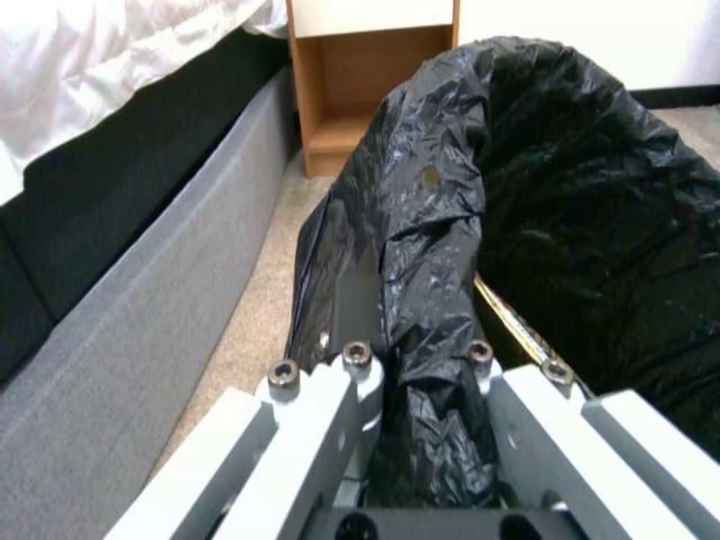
I'd like to know the distance between the spot at pixel [615, 235] and the spot at pixel [677, 466]. Report lengths in m.
Best guess: 0.168 m.
I'd like to know the distance between the spot at pixel [415, 454] and the spot at pixel [418, 52]. Report lengths in m.
Best guess: 1.193 m.
I'd like to know the distance between the spot at pixel [79, 26] and the spot at pixel [258, 450]. Report lengths in m.
Best guess: 0.393 m.
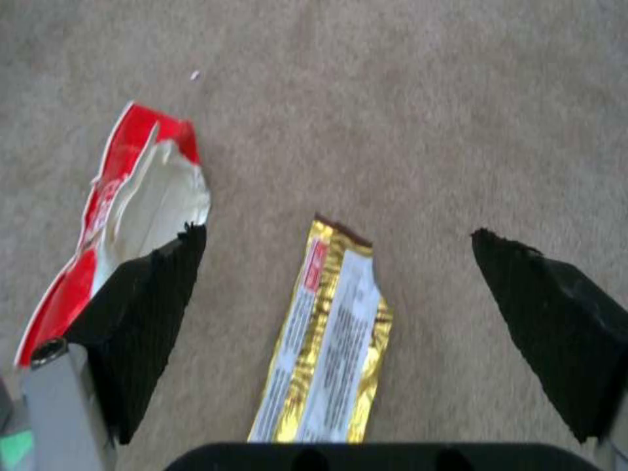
I'd like to know the distance between the spot at pixel [277, 155] and the spot at pixel [216, 431]. Report lengths in m.
Best guess: 0.171 m.
I'd like to know the distance between the spot at pixel [209, 202] and the spot at pixel [317, 415]. Report lengths in m.
Best guess: 0.151 m.
I'd like to know the distance between the spot at pixel [163, 292] and the spot at pixel [426, 259]. Report lengths in m.
Best guess: 0.210 m.
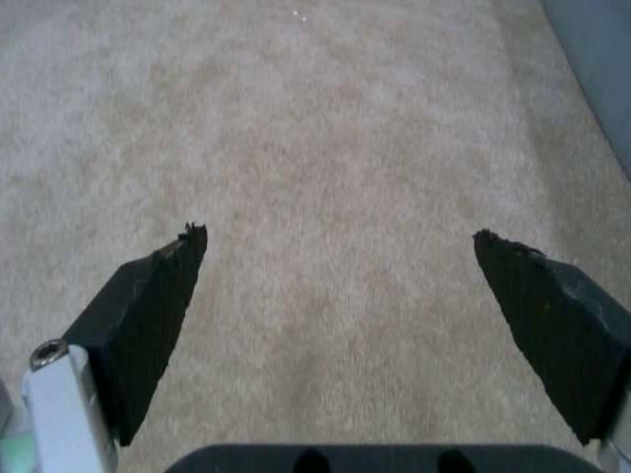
I'd like to know the distance between the spot at pixel [534, 150] and the spot at pixel [117, 320]. Report lengths in m.
Best guess: 0.541 m.
I'd like to know the distance between the spot at pixel [321, 196] and the spot at pixel [419, 92]. Report lengths in m.
Best guess: 0.259 m.
I'd like to know the distance between the spot at pixel [420, 286] and the spot at pixel [591, 405]. Report lengths in m.
Best guess: 0.249 m.
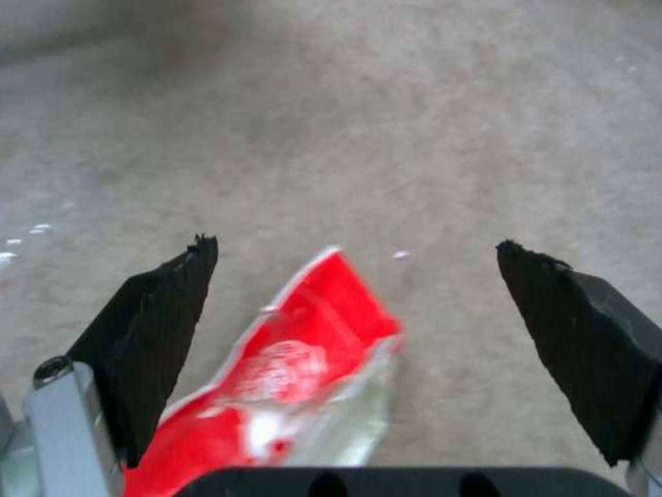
I'd like to know the distance between the spot at pixel [194, 228] and the spot at pixel [18, 72]. Report lengths in m.
Best guess: 0.222 m.
I'd like to know the distance between the spot at pixel [149, 230] and the spot at pixel [633, 67]. Report lengths in m.
Best guess: 0.766 m.
I'd like to know the distance between the spot at pixel [456, 168] and the spot at pixel [62, 191]. Report lengths in m.
Best guess: 0.352 m.
